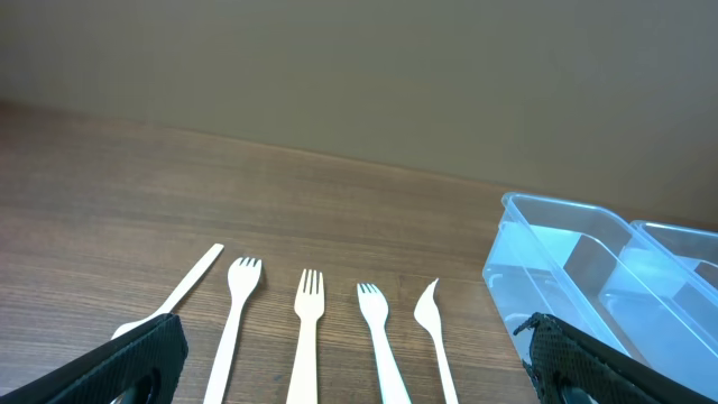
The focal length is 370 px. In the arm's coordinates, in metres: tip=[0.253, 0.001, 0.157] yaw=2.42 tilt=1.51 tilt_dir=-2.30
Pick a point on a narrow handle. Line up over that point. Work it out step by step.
Narrow handle: pixel (303, 386)
Going straight down, the gripper lands: below the image
Error right in the image ~ -0.007 m
Error up in the image ~ 0.093 m
Image right, in the arm's axes = (cos(yaw), sin(yaw)) = (cos(2.42), sin(2.42)) = (-0.751, 0.661)
Image up, in the arm's axes = (-sin(yaw), cos(yaw)) = (-0.661, -0.751)
Move = error right * image right + error up * image up = -0.007 * (-0.751, 0.661) + 0.093 * (-0.661, -0.751) = (-0.056, -0.074) m
Target = tip + move = (0.253, 0.001) + (-0.056, -0.074) = (0.197, -0.073) m
Distance to move = sqrt((-0.056)**2 + (-0.074)**2) = 0.093 m
Lined up to begin with (within 0.02 m)? 0.093 >= 0.02, so no
